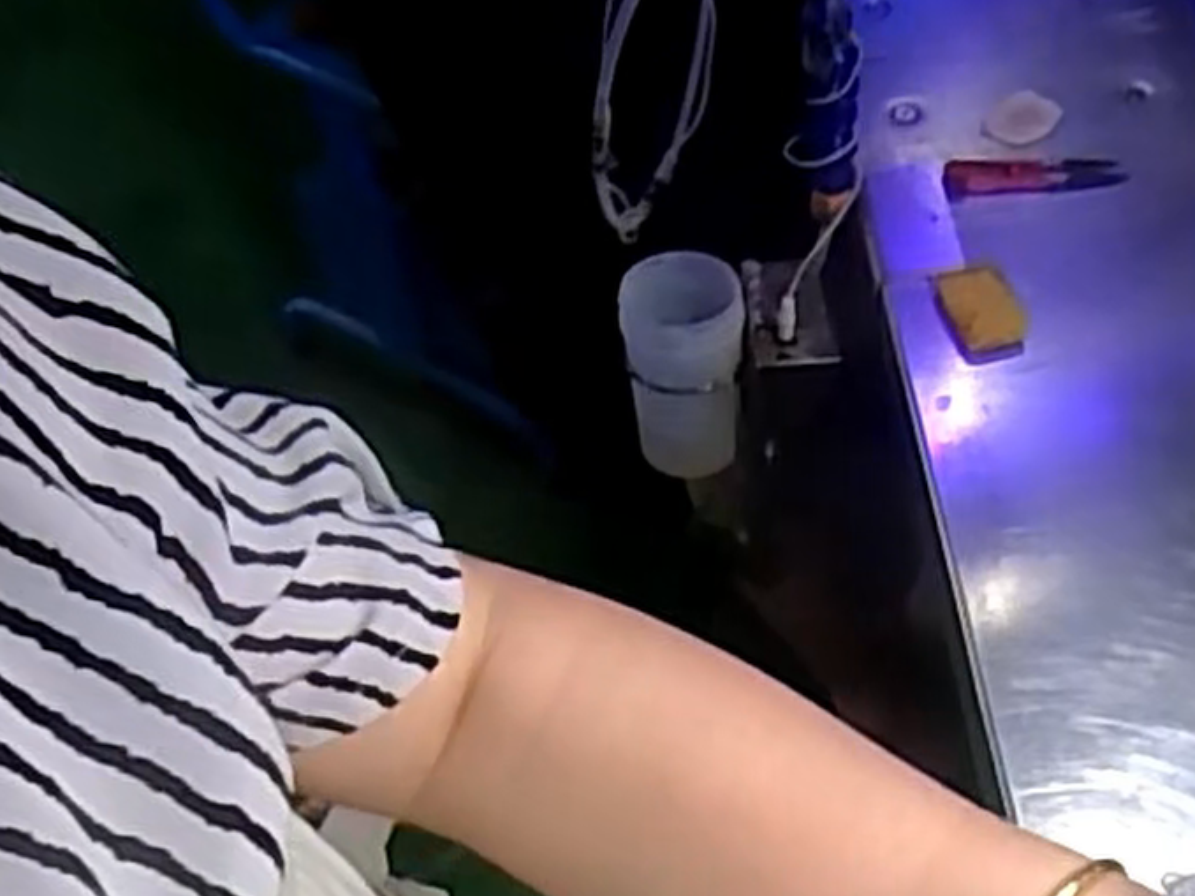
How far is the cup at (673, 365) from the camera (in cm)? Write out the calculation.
Edges: (687, 250), (673, 478)
Actual span ~ 14.0 cm
Apparent span = sqrt((687 - 673)**2 + (478 - 250)**2) = 228 px
Focal length ~ 1360 px
Distance = focal length * actual span / apparent span = 1360 * 14.0 / 228 = 83.5 cm
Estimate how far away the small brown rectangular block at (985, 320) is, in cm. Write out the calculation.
Edges: (963, 267), (1002, 359)
Actual span ~ 5.1 cm
Apparent span = sqrt((1002 - 963)**2 + (359 - 267)**2) = 100 px
Distance = focal length * actual span / apparent span = 1360 * 5.1 / 100 = 69.4 cm
